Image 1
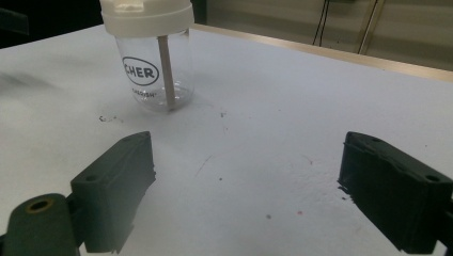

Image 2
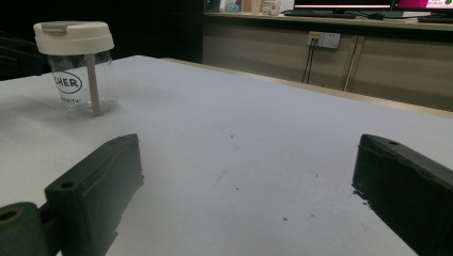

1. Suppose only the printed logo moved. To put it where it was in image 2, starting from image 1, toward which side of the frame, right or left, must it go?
Left.
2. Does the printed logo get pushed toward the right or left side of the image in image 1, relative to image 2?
Right.
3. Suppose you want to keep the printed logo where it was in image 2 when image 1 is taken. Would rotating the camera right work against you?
No.
